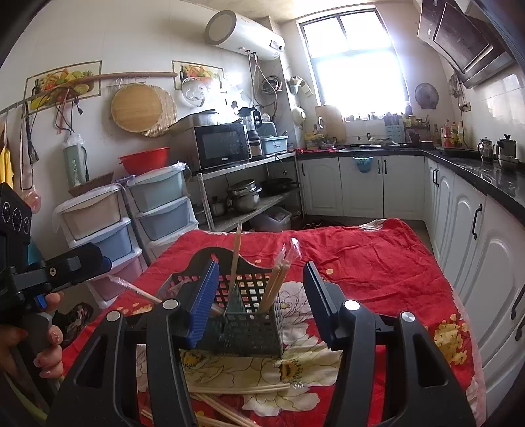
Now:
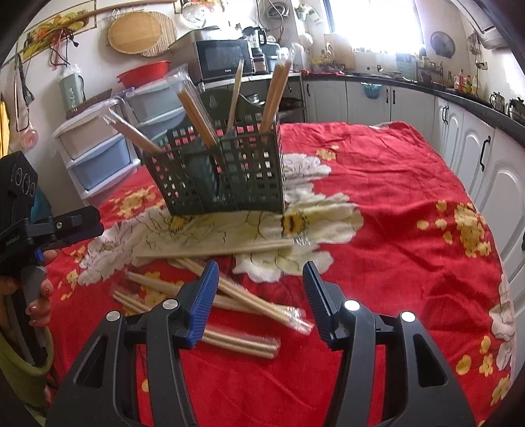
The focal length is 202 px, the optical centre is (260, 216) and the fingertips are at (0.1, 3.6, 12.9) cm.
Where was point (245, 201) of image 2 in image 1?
[248, 348]
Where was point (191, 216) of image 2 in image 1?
[202, 355]
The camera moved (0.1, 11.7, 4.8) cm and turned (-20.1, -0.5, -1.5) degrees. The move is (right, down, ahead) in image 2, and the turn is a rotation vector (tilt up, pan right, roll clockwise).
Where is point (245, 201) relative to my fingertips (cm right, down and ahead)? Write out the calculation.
Match in image 1: (248, 348)
Lens distortion: too large to triangulate
Depth by eye ~ 25.4 cm
Right of the camera = (x - centre x) * depth / focal length = (245 - 260) * 25.4 / 202 = -1.9 cm
Down from the camera = (y - centre y) * depth / focal length = (201 - 216) * 25.4 / 202 = -1.9 cm
Offset = (right, down, depth) - fingertips = (-1.9, -1.9, 25.4) - (0.1, 3.6, 12.9) = (-2.0, -5.5, 12.5) cm
Would the fingertips close on that exact spot? no
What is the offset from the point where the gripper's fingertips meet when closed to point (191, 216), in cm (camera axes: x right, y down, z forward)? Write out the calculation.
Match in image 1: (202, 355)
Lens distortion: too large to triangulate
Depth by eye ~ 26.5 cm
Right of the camera ~ -9.4 cm
Down from the camera ~ 0.1 cm
Offset = (right, down, depth) - fingertips = (-9.4, 0.1, 26.5) - (0.1, 3.6, 12.9) = (-9.5, -3.5, 13.6) cm
Would the fingertips close on that exact spot? no
